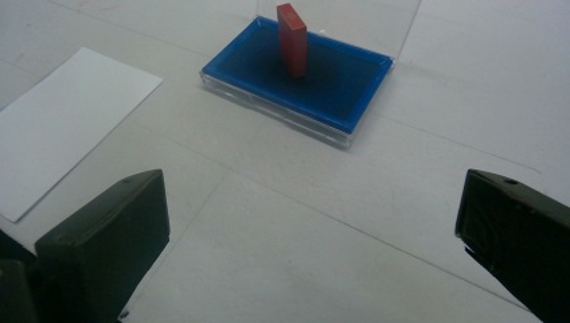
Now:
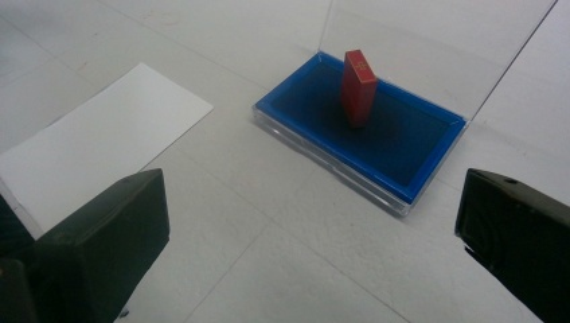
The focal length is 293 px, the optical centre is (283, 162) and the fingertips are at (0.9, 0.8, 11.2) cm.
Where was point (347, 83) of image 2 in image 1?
[282, 36]
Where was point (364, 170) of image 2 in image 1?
[310, 112]
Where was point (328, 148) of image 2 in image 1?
[275, 98]
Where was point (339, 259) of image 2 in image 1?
[294, 191]
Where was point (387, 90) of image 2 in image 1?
[322, 42]
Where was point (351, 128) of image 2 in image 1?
[293, 78]
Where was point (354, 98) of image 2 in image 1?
[290, 49]
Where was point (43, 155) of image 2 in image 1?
out of view
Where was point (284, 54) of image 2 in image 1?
[225, 24]
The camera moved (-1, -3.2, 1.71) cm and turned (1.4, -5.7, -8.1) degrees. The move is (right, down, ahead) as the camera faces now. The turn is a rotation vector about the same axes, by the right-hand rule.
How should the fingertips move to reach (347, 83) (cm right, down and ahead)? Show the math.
In image 1: (282, 36)
Lens distortion: small
Without the rotation = (282, 36) rotated by (-1.4, 5.7, 8.1) degrees = (328, 47)
Parallax in y = 47 - 83 = -36 px
Pixels from centre = 47 - 162 = -115 px
Depth = (focal length * move down - pixels from centre * move ahead) / parallax = (293 * (-3.2) - (-115) * 1.71) / (-36) = (-937.6 - (-196.65)) / (-36) = -740.95 / (-36) = 20.6 cm
Right of the camera = (x - centre x) * depth / focal length = (347 - 283) * 20.6 / 293 = 4.5 cm
Down from the camera = (y - centre y) * depth / focal length = (83 - 162) * 20.6 / 293 = -5.6 cm
Offset = (right, down, depth) - fingertips = (4.5, -5.6, 20.6) - (0.9, 0.8, 11.2) = (3.6, -6.4, 9.4) cm
Is that point where the fingertips would close? no
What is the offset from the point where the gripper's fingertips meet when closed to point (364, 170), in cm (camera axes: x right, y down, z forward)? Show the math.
In image 1: (310, 112)
Lens distortion: small
Without the rotation = (310, 112) rotated by (-1.4, 5.7, 8.1) degrees = (346, 125)
Parallax in y = 125 - 170 = -45 px
Pixels from centre = 125 - 162 = -37 px
Depth = (focal length * move down - pixels from centre * move ahead) / parallax = (293 * (-3.2) - (-37) * 1.71) / (-45) = (-937.6 - (-63.27)) / (-45) = -874.33 / (-45) = 19.4 cm
Right of the camera = (x - centre x) * depth / focal length = (364 - 283) * 19.4 / 293 = 5.4 cm
Down from the camera = (y - centre y) * depth / focal length = (170 - 162) * 19.4 / 293 = 0.5 cm
Offset = (right, down, depth) - fingertips = (5.4, 0.5, 19.4) - (0.9, 0.8, 11.2) = (4.5, -0.3, 8.2) cm
Is that point where the fingertips would close? no
